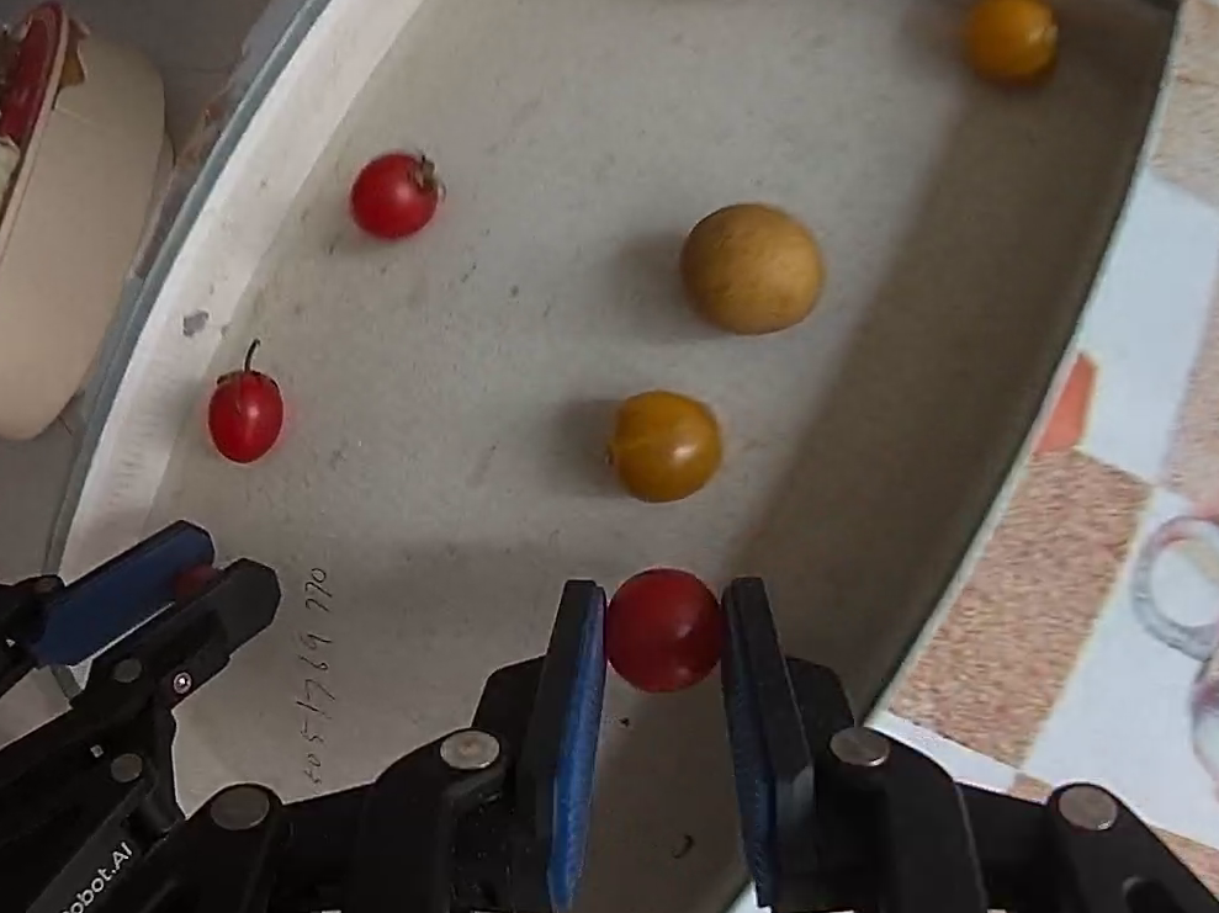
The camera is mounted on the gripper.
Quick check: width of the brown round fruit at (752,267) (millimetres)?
Close to 26 mm.
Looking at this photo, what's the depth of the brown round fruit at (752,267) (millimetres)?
Close to 134 mm.
